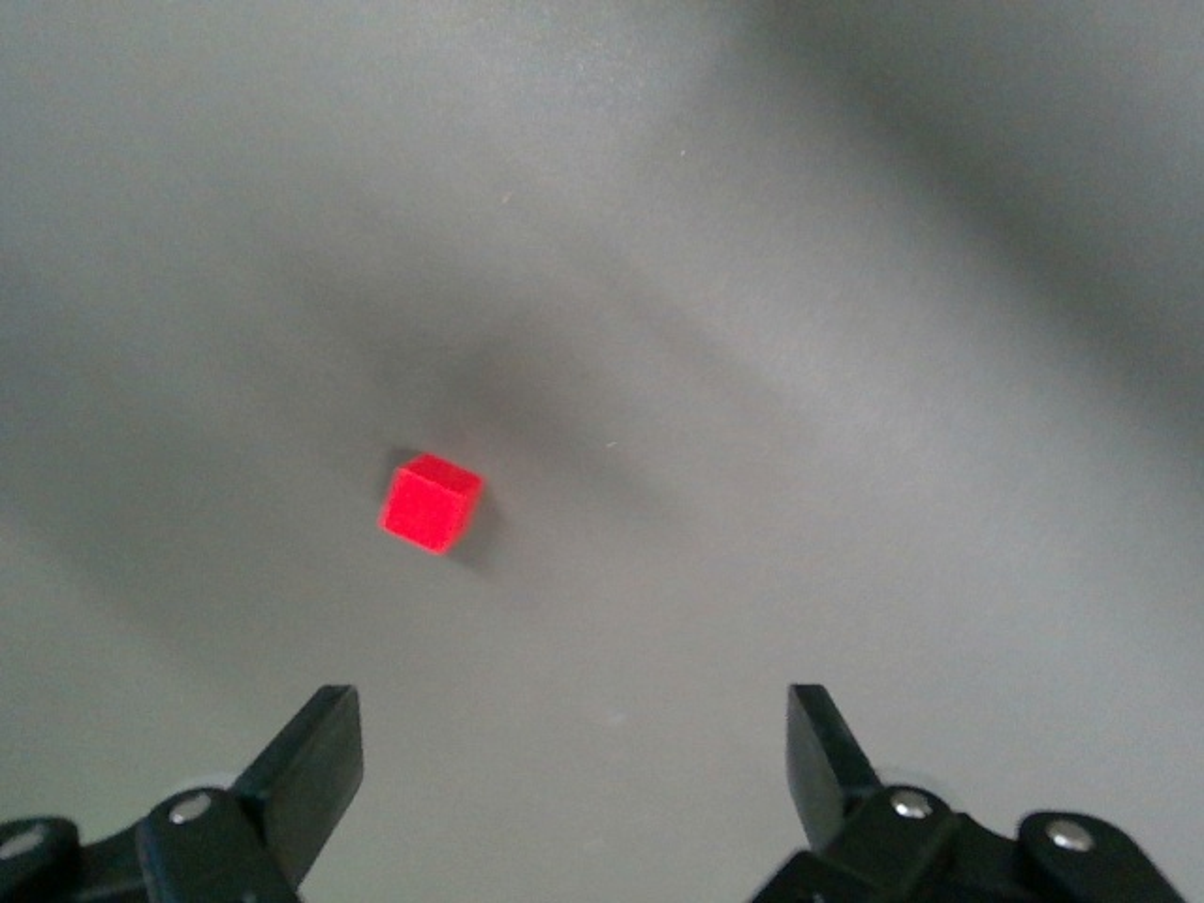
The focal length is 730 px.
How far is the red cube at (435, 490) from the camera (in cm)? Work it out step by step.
Real size ~ 4.7 cm
Edges: (412, 542), (449, 461)
Size in the image = sqrt((449 - 412)**2 + (542 - 461)**2) = 89 px
Depth = focal length * real size / size in the image = 730 * 4.7 / 89 = 38.6 cm
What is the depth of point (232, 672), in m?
0.451
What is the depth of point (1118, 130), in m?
0.334
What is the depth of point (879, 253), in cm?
35.6
